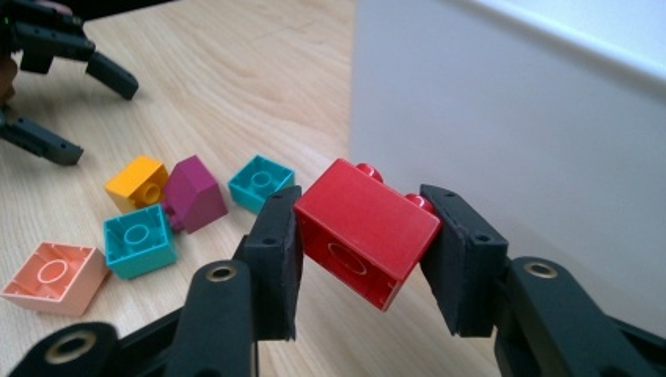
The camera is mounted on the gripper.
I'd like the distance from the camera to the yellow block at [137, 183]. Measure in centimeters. Looks like 20.6 cm.
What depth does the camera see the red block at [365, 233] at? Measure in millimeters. 84 mm, roughly.
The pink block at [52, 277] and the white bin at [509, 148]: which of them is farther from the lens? The pink block is deeper.
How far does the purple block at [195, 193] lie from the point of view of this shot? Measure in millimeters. 201 mm from the camera.
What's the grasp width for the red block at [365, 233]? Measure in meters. About 0.032 m.
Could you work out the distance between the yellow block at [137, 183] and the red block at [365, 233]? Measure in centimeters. 17.7 cm or so.
